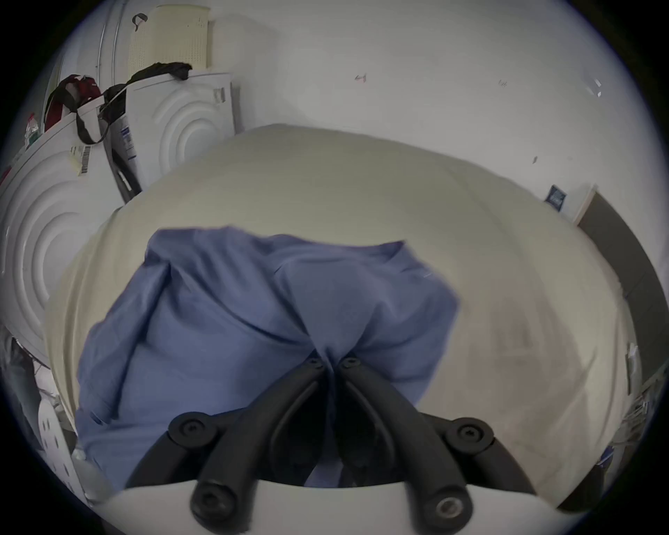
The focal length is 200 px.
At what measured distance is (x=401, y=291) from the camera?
15.5 cm

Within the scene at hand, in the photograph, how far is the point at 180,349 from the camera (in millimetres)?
119

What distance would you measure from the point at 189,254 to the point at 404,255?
23.3 centimetres

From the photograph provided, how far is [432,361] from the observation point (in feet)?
0.420

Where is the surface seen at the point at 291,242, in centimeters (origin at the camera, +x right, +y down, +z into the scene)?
(-4.6, -2.8, 20.7)

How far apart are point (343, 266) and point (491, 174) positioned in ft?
3.044

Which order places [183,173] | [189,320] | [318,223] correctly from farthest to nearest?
[183,173] → [318,223] → [189,320]

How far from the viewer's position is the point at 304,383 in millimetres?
74

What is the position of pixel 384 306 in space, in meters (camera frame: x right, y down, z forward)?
(0.037, 0.028, 0.142)

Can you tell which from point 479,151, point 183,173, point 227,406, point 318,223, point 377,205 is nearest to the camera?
point 227,406

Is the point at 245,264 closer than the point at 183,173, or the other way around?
the point at 245,264

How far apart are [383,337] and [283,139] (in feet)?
2.168

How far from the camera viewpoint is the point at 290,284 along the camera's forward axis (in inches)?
6.09

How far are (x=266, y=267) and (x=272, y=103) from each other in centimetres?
103.4

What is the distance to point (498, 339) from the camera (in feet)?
0.490

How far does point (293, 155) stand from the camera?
16.63 inches

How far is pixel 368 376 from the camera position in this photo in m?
0.078

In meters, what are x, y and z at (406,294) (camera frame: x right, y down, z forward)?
(0.058, 0.021, 0.154)

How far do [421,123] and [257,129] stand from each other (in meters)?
0.736

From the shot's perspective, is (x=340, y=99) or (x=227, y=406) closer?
(x=227, y=406)

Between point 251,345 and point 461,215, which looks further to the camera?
point 461,215

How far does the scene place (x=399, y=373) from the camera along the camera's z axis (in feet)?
0.397

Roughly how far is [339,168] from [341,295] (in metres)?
0.318
